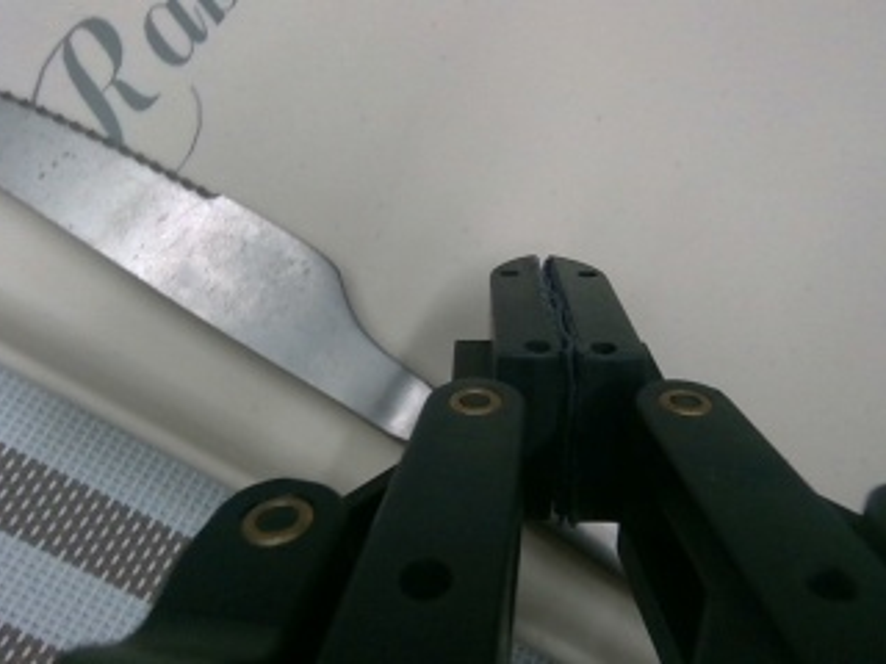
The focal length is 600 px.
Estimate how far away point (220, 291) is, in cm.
10.7
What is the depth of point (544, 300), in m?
0.095
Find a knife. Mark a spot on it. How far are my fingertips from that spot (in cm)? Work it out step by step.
Where the fingertips would meet: pixel (555, 343), depth ≈ 11.2 cm
Knife: pixel (175, 233), depth ≈ 10.8 cm
Forward = object depth − fingertip depth = 10.8 − 11.2 = -0.4 cm
Right of the fingertips ≈ -6.9 cm
Down from the fingertips ≈ -2.0 cm
Distance = √(forward² + right² + down²) = √((-0.4)² + (-6.9)² + (-2.0)²) = 7.2 cm
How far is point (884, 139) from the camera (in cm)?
13.7
